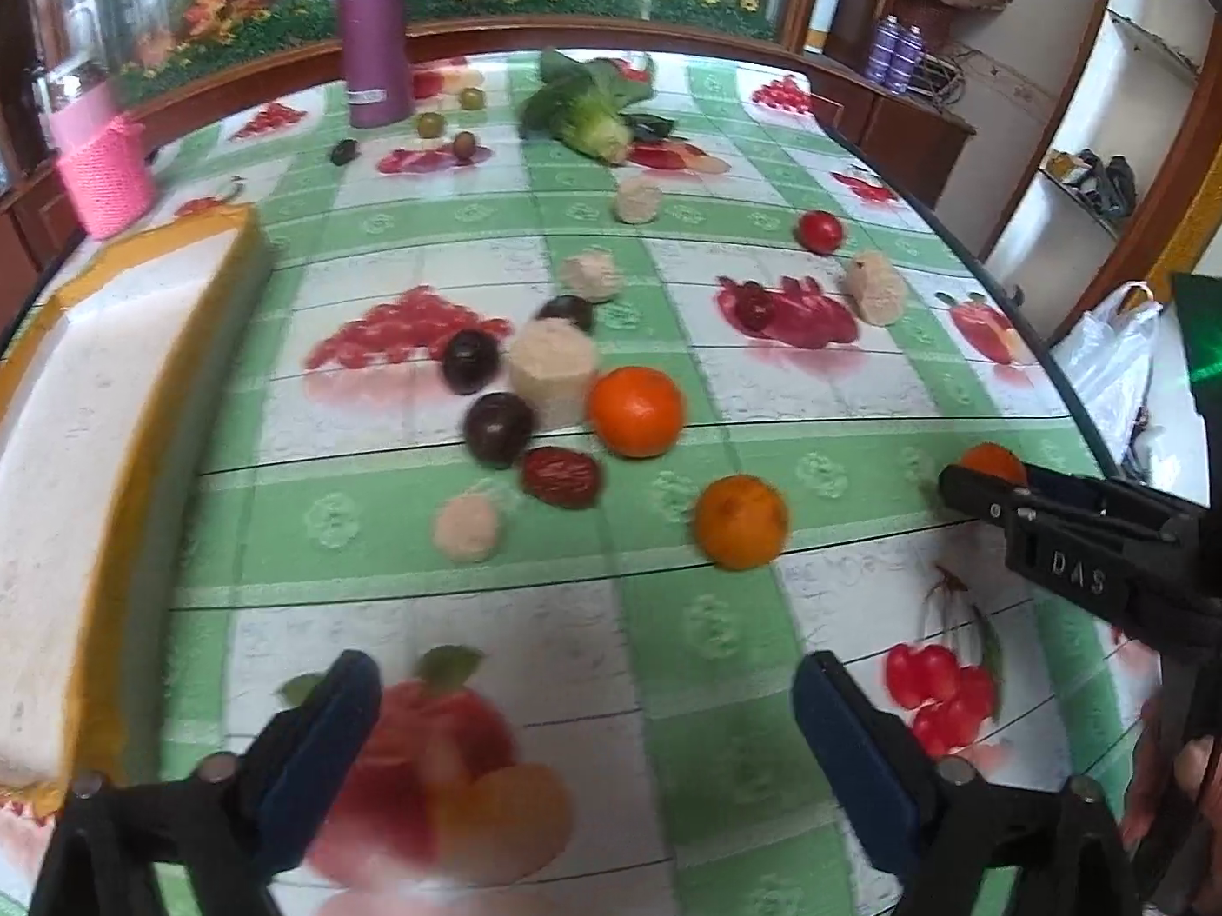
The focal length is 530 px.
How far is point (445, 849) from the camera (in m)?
0.127
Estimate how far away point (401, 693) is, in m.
0.149
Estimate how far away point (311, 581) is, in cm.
16.4
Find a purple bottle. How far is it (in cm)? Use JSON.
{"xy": [373, 72], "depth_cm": 32.1}
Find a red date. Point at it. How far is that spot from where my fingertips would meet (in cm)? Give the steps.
Where the fingertips would meet: pixel (583, 643), depth ~ 13.1 cm
Red date: pixel (561, 476), depth ~ 17.6 cm
Ahead = object depth - fingertip depth = 17.6 - 13.1 = 4.5 cm
Right of the fingertips ~ -0.7 cm
Down from the fingertips ~ -4.4 cm
Total distance = sqrt(ahead**2 + right**2 + down**2) = sqrt(4.5**2 + (-0.7)**2 + (-4.4)**2) = 6.3 cm
